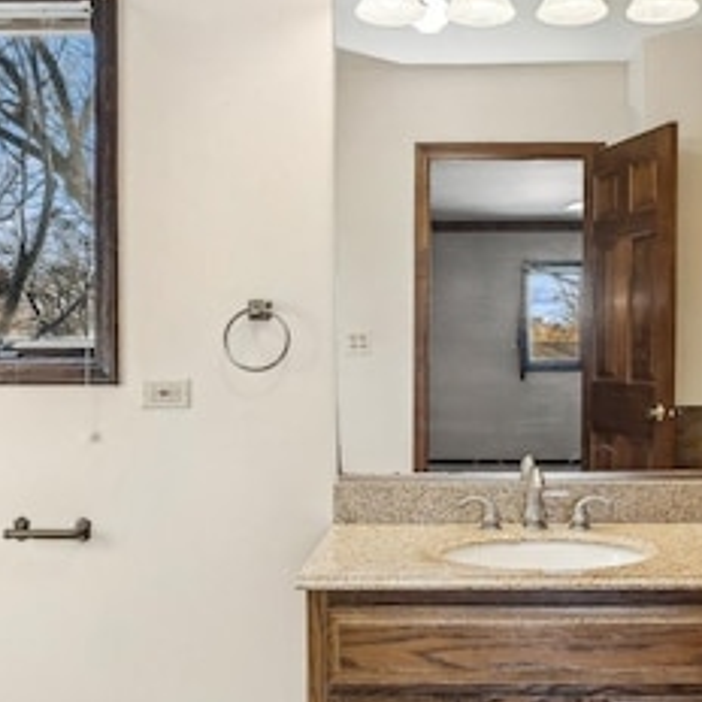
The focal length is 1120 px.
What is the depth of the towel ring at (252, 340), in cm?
275.4
